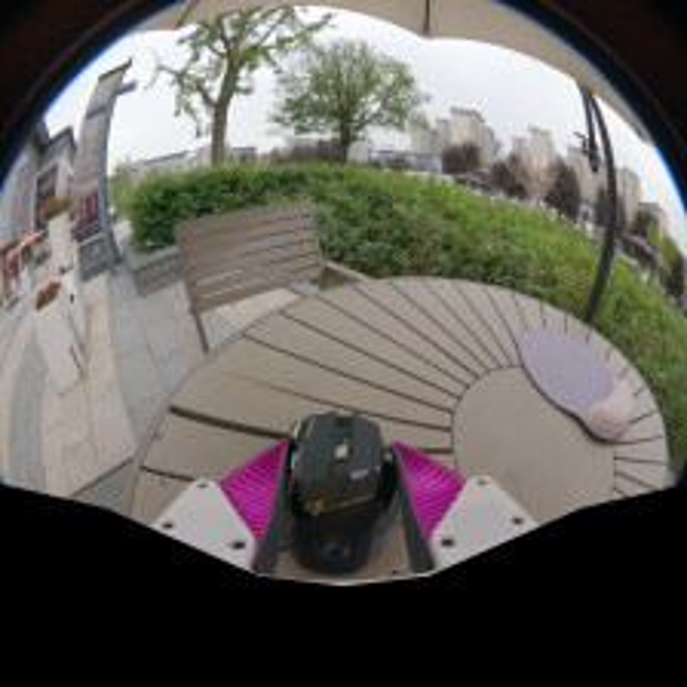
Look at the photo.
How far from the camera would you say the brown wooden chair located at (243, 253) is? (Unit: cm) 77.6 centimeters
